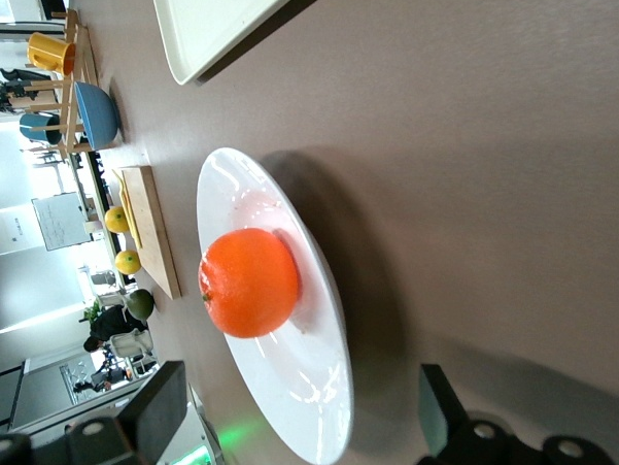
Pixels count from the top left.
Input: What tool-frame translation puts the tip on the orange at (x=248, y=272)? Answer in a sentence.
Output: 1.6 in left, 0.8 in up and 3.5 in forward to get there.
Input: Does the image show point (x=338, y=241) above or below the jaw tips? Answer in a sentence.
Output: In the image, point (x=338, y=241) is above the jaw tips.
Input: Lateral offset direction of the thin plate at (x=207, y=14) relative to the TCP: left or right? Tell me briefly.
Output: left
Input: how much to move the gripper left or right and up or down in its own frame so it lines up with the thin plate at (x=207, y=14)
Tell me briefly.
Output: It's 3.3 in left and 8.1 in up.
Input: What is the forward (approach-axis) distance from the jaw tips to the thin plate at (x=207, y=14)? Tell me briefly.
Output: I'd say 6.7 in.
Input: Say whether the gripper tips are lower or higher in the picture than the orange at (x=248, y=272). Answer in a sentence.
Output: In the picture, the gripper tips appear lower than the orange at (x=248, y=272).
